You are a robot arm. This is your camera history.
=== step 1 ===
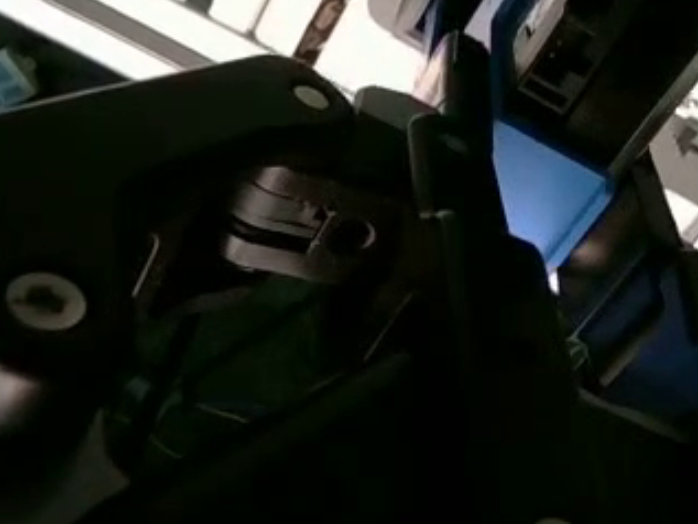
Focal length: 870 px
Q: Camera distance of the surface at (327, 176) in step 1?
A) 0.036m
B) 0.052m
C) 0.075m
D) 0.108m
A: D
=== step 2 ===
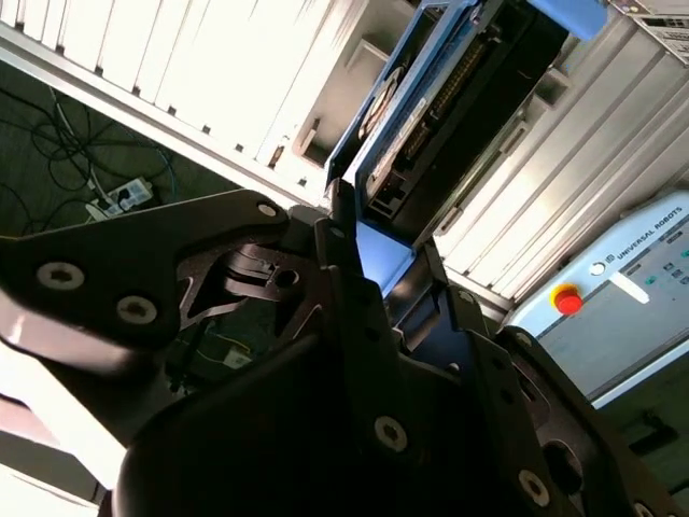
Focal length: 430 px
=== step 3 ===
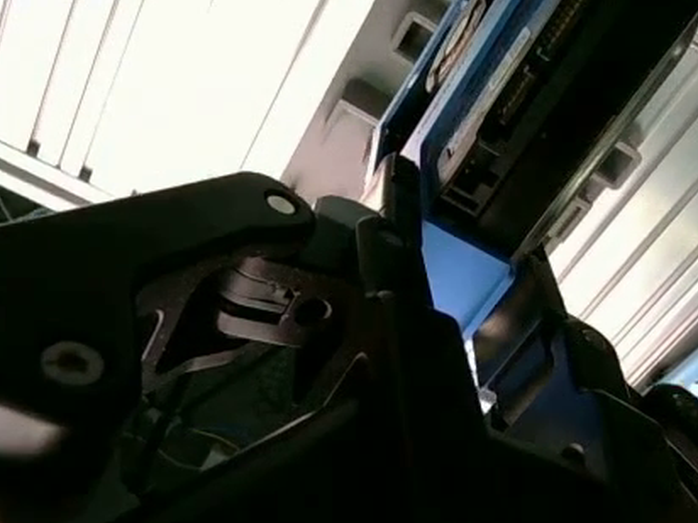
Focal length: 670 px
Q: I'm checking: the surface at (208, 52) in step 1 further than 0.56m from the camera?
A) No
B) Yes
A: A
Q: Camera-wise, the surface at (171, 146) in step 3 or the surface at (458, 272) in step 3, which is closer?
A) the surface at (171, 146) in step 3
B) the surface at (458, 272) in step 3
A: B
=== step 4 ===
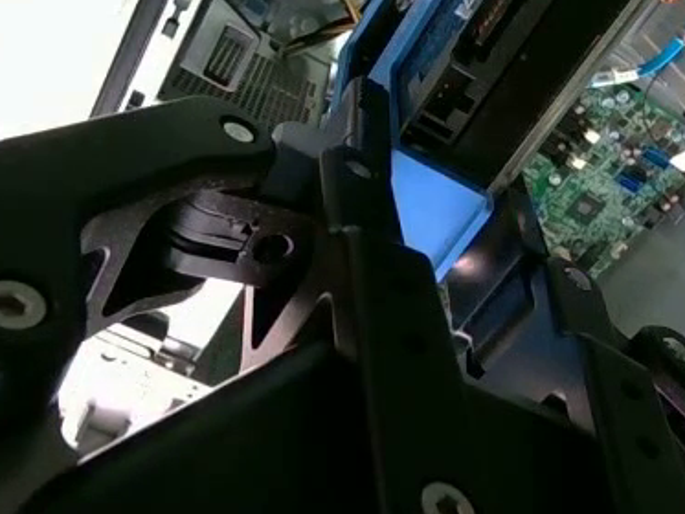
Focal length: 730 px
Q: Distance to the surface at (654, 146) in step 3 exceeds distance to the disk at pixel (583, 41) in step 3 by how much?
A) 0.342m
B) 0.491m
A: A
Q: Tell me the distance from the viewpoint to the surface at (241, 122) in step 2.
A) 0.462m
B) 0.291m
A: A
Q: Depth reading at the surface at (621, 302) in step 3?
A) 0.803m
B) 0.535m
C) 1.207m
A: B
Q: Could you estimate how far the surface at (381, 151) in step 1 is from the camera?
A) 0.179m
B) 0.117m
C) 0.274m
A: B
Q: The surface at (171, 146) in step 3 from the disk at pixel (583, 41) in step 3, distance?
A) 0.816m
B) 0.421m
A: B
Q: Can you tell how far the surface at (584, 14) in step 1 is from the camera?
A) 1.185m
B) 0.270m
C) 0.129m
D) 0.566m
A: C
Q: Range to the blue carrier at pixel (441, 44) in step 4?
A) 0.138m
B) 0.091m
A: A
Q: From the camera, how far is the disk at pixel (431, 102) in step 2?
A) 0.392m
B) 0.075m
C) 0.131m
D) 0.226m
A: C
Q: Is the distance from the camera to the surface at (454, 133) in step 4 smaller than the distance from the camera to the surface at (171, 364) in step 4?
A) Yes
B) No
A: A
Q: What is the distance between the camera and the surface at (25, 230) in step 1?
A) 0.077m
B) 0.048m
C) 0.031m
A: A
